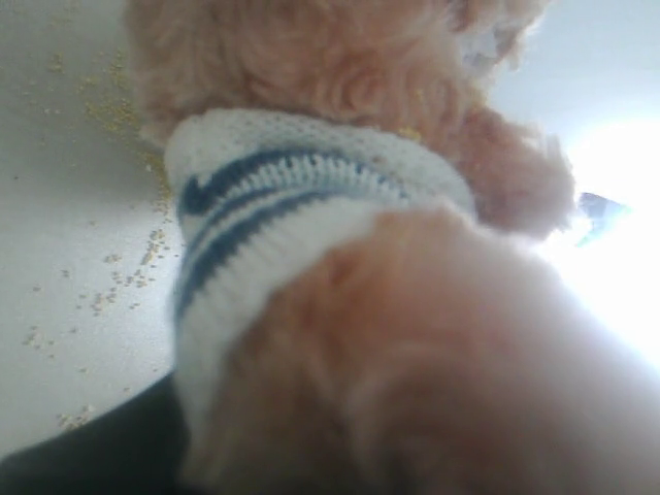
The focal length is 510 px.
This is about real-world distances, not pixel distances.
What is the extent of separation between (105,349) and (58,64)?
0.124 meters

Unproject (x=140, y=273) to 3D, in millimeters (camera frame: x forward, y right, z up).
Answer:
(255, -94, -25)

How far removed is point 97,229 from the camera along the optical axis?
0.744ft

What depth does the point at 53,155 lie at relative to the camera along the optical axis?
0.203m

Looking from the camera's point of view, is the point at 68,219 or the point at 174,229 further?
the point at 174,229

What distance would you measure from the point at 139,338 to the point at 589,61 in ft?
2.821

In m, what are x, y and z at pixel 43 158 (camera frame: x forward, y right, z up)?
(0.199, -0.110, 0.026)

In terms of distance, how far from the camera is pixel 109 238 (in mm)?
234

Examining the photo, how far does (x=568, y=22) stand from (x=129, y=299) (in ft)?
2.729

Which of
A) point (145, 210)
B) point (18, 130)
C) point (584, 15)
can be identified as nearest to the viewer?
point (18, 130)

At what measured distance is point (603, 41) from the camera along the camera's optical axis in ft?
2.715

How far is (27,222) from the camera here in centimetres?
19.3

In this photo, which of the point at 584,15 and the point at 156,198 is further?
the point at 584,15

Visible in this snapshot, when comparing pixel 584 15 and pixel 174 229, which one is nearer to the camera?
pixel 174 229

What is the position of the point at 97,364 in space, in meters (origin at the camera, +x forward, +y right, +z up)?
(0.229, -0.103, -0.062)

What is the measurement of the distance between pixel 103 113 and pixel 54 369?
0.110 metres

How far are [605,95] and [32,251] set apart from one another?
934 mm

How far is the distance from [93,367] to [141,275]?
0.159 feet

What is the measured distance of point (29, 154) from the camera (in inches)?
7.60

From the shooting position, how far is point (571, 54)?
0.848 m

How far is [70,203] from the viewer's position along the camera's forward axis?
212 mm

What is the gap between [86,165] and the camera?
0.219 meters

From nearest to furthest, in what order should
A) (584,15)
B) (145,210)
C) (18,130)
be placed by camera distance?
(18,130), (145,210), (584,15)
